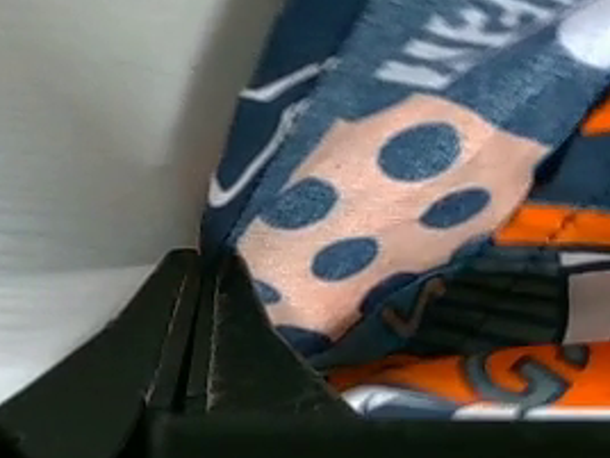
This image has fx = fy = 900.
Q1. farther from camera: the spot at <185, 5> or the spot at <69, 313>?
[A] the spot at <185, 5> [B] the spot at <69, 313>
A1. B

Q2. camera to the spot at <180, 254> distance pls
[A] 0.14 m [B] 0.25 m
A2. A

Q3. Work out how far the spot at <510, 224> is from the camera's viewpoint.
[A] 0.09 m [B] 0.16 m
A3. B

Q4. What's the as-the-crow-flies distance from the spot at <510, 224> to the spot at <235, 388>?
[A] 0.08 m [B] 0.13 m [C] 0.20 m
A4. A

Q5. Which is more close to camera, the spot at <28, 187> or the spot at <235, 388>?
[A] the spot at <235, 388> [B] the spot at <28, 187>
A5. A

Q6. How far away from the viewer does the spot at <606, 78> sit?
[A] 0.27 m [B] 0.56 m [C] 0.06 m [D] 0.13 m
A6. D

